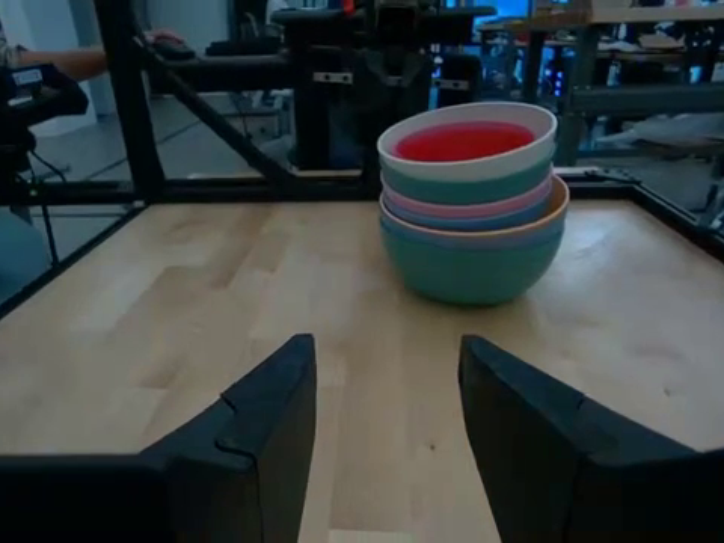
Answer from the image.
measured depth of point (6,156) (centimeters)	73.4
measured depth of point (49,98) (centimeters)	79.7
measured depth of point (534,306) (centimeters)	46.1
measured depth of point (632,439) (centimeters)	6.4
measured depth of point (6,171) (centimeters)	74.5
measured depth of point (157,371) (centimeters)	37.9
